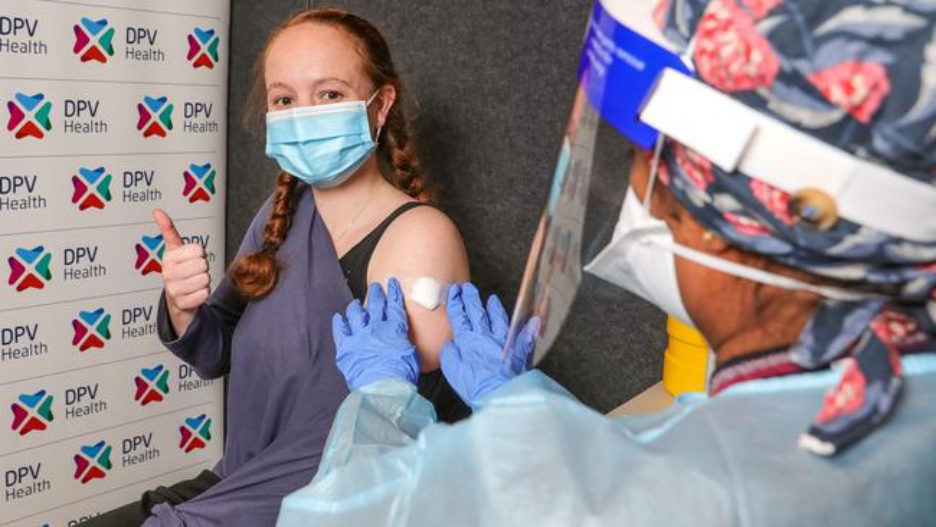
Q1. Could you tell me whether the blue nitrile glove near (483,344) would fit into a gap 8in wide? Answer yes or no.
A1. Yes.

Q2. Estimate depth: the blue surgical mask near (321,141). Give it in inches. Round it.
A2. 71in.

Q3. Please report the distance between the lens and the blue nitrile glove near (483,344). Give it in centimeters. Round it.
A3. 160cm.

